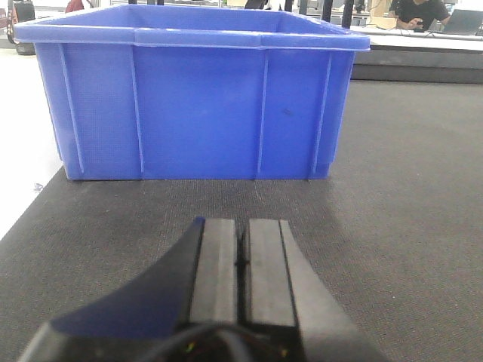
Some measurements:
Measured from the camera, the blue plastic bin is 0.383 m away.
